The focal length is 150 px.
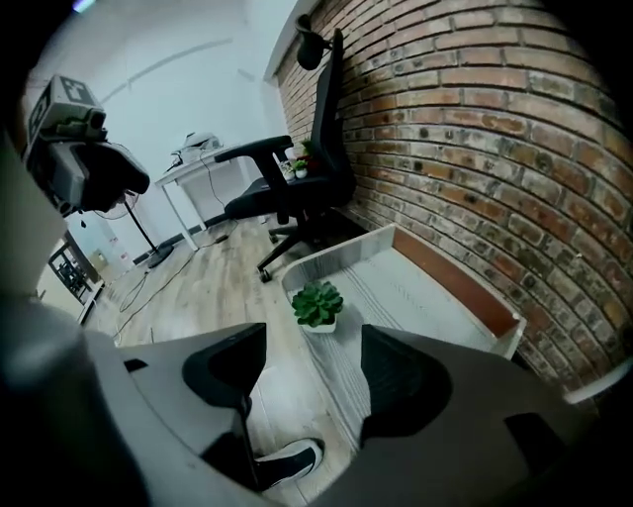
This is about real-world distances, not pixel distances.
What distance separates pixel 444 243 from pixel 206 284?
4.345 feet

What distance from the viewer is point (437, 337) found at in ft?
0.59

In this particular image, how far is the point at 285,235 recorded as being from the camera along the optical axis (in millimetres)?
1012

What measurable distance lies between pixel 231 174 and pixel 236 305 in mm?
1500

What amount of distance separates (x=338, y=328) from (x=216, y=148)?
67.31 inches

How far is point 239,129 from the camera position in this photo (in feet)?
4.12

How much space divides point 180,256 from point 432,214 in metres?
2.03

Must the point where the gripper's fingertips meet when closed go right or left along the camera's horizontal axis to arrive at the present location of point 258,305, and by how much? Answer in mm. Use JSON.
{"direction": "left", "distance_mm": 277}

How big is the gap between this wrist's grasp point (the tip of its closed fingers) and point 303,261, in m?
0.18

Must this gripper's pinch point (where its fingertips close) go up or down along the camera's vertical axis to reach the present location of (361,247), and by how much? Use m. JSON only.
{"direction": "up", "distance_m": 0.065}

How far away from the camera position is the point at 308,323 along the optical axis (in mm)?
184

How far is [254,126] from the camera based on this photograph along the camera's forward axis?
128.9 cm

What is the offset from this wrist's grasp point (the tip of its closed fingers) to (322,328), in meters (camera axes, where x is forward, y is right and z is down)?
(0.100, 0.019, 0.058)

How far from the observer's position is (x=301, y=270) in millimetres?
295

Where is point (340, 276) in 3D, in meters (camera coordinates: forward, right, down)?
(0.319, 0.057, 0.053)

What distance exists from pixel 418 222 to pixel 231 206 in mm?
742

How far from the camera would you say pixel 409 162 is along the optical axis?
448 mm

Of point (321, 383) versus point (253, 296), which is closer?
point (321, 383)

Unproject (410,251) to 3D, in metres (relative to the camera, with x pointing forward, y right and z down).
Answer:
(0.305, 0.217, -0.003)

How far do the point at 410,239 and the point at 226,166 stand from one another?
189.7cm

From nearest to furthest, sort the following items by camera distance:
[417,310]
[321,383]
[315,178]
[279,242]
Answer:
[321,383]
[417,310]
[315,178]
[279,242]

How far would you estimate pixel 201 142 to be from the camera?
96.3 centimetres

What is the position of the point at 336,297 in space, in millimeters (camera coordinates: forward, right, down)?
(200, 30, 62)

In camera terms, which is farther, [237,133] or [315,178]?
[237,133]

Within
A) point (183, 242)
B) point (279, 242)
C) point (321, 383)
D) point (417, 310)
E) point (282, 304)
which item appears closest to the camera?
point (321, 383)

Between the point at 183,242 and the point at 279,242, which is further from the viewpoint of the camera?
the point at 183,242

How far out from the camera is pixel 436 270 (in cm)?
25.0
